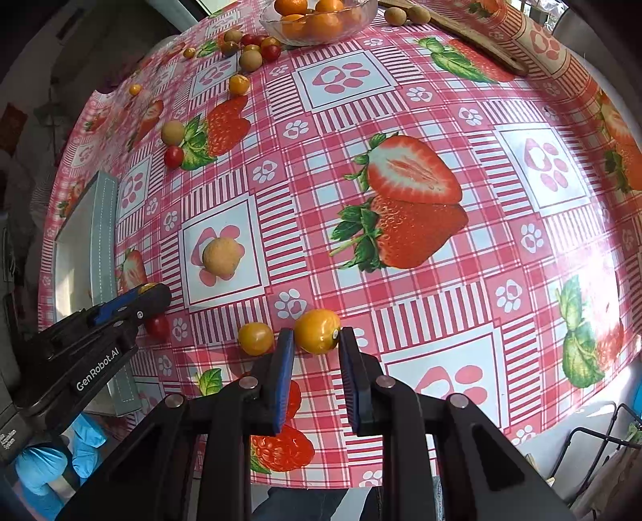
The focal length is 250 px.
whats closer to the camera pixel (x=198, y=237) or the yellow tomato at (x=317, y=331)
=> the yellow tomato at (x=317, y=331)
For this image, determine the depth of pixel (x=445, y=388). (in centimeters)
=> 11.2 cm
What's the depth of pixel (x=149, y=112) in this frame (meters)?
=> 0.241 m
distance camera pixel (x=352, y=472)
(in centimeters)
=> 11.4 cm
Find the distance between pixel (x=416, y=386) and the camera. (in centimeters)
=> 11.7 cm
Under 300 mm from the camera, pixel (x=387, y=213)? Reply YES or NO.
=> YES
